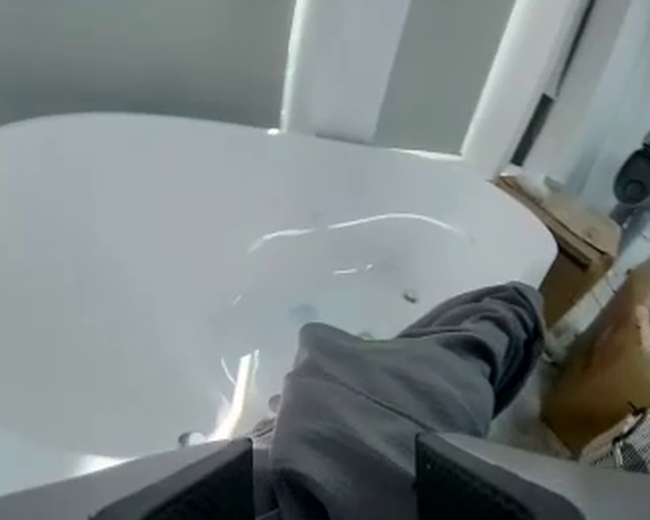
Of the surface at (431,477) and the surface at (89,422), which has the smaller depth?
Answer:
surface at (431,477)
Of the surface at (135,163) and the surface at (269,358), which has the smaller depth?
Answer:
surface at (135,163)
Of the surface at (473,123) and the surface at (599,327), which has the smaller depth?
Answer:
surface at (599,327)
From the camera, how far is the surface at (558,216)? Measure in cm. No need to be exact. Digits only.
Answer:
83
